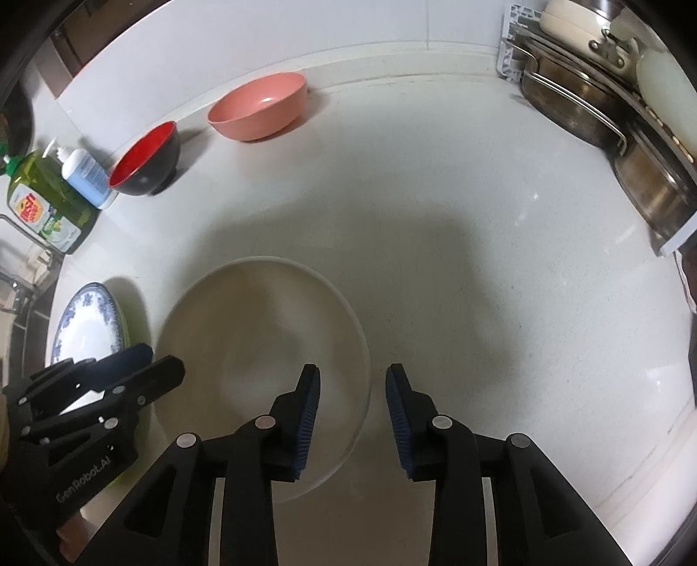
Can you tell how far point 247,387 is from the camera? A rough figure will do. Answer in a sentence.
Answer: The depth of point 247,387 is 15 centimetres.
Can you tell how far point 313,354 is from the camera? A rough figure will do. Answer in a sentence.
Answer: The depth of point 313,354 is 16 centimetres.
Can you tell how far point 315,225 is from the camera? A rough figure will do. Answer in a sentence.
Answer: The depth of point 315,225 is 20 centimetres.
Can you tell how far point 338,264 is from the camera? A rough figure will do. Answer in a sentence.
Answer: The depth of point 338,264 is 19 centimetres.
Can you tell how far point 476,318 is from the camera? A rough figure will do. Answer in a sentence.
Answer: The depth of point 476,318 is 16 centimetres.
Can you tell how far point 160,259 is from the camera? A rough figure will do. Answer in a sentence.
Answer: The depth of point 160,259 is 22 centimetres.
